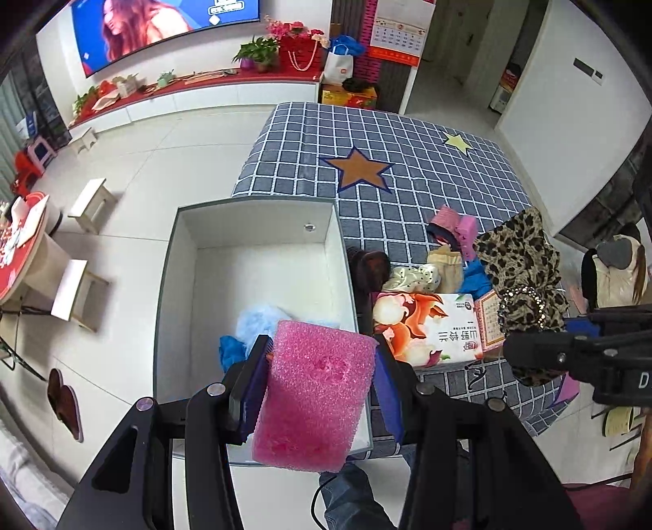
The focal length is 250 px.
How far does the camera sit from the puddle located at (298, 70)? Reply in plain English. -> I can't spot any puddle.
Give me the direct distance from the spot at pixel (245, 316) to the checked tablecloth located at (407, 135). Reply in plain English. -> Straight line: 61.2 cm.
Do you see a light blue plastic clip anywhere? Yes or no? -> No
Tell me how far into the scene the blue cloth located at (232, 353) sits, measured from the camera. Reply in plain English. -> The blue cloth located at (232, 353) sits about 27.6 cm away.
